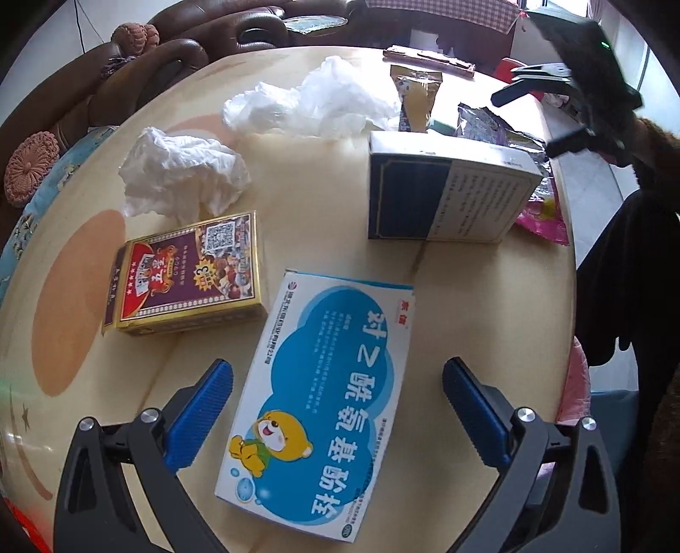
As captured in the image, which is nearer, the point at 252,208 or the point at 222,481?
the point at 222,481

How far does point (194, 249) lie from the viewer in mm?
124

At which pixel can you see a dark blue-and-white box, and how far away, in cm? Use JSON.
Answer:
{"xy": [442, 191], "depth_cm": 10.7}

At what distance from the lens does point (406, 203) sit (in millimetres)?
117

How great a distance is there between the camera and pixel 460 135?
0.538 ft

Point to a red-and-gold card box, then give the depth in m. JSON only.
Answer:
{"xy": [186, 277], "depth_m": 0.117}

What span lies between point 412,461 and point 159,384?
13.9 cm

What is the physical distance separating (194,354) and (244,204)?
0.344 ft

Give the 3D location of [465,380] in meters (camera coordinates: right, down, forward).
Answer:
(0.051, 0.037, 0.089)

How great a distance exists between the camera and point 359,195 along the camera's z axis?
16.3 cm

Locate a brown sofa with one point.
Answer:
[178, 51]

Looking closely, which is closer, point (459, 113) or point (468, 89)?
point (459, 113)

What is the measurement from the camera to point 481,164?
0.089 meters

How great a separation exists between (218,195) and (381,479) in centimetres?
18.7

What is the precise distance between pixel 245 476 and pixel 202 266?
3.94 inches

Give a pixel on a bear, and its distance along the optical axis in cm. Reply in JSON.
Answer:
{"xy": [284, 436], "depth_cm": 8.5}

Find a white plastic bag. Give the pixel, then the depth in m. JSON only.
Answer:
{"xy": [322, 101], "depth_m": 0.147}

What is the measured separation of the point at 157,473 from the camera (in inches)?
1.67

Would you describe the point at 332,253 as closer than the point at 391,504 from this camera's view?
No

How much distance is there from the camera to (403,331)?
100 millimetres

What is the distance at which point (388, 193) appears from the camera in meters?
0.112

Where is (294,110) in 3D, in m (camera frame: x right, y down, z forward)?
(-0.030, -0.128, 0.158)
